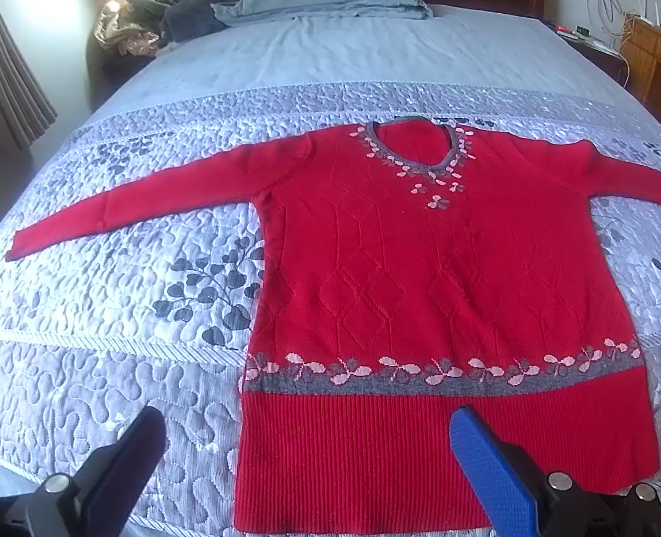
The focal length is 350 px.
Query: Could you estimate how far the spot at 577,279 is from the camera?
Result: 324 millimeters
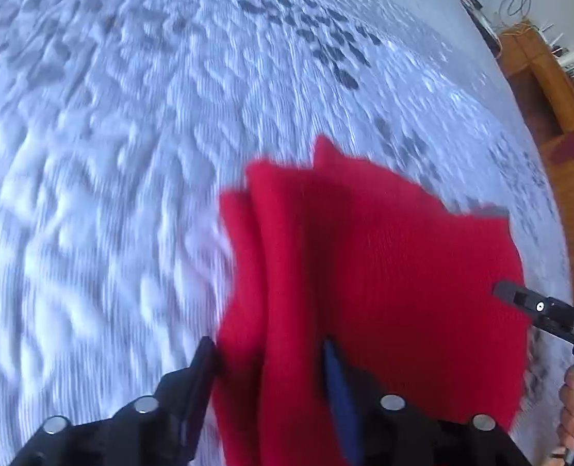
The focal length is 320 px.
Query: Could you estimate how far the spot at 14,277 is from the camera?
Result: 91 millimeters
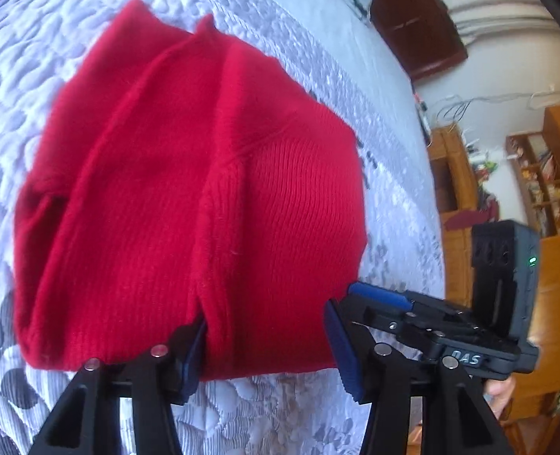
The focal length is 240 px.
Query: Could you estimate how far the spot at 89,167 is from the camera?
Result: 78 millimeters
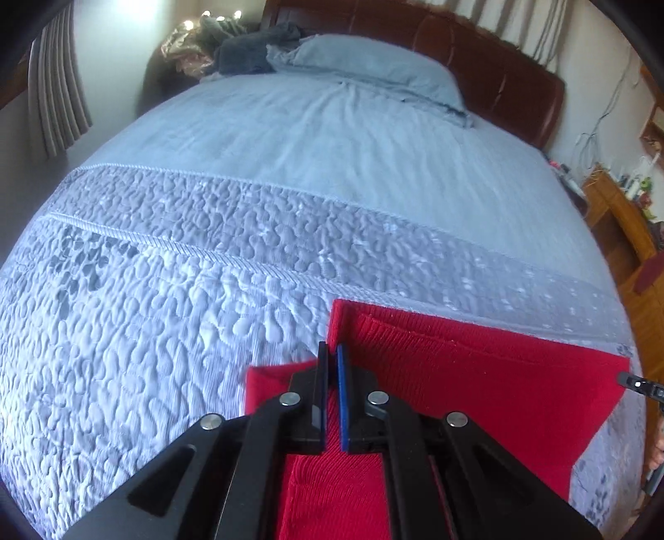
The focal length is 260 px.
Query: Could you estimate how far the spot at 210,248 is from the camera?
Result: 286 millimeters
